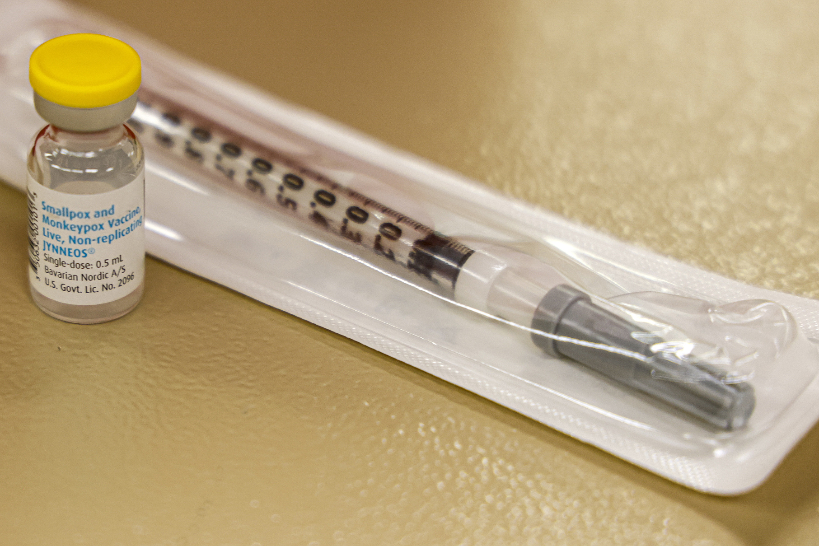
depth of the syringe @ (451,265)
Round it.
8 inches
How much distance separates the camera from the white vial label @ (86,243)? Round it.
7 inches
